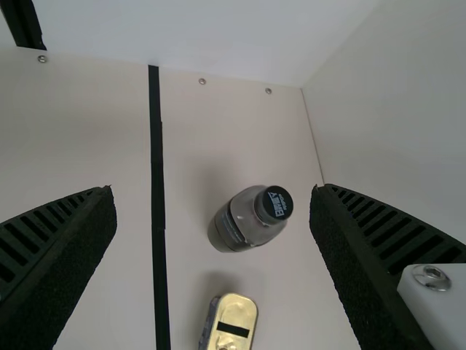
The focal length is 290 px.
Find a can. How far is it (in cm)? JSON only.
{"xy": [228, 329], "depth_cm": 35.1}
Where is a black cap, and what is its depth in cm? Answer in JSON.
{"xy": [274, 202], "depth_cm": 30.1}
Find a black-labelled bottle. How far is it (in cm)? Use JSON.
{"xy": [253, 218], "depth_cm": 31.3}
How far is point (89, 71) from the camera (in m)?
0.46
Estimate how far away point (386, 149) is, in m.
0.43
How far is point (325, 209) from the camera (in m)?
0.10
